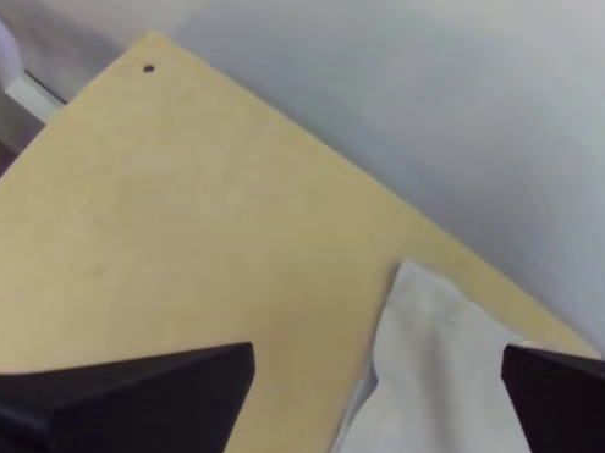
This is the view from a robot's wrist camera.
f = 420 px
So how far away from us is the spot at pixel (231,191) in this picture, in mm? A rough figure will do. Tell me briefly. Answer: Around 233 mm.
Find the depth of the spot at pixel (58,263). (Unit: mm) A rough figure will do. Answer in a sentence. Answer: It's 193 mm away.
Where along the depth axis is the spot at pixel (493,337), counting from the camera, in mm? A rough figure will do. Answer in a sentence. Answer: That's 244 mm.
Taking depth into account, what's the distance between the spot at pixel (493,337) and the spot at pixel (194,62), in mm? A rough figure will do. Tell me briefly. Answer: roughly 265 mm
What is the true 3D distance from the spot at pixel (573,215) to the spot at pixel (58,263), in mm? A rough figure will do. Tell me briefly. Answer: Estimated: 353 mm.
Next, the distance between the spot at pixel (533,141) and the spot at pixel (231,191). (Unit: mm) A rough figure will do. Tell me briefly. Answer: approx 203 mm
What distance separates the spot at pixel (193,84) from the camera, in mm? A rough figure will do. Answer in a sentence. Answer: Its depth is about 252 mm.
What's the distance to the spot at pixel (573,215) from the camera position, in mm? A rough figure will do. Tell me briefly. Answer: Approximately 282 mm.
